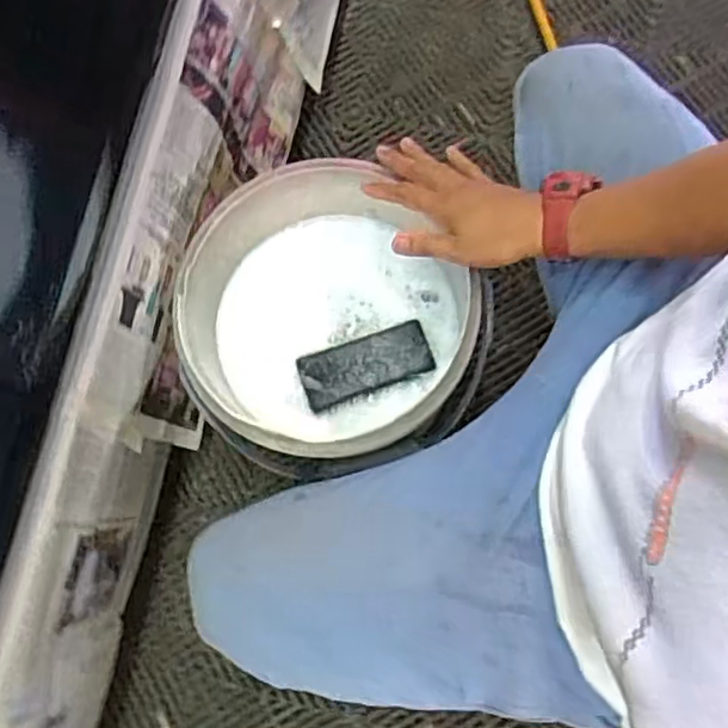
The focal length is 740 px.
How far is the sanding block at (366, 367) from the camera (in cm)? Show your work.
Endpoints: (303, 387), (429, 345)
Real size ≈ 14.4 cm
Size in pixels = √((429 - 303)² + (387 - 345)²) = 133 px
Depth = focal length × real size / size in pixels = 740 × 14.4 / 133 = 80.1 cm
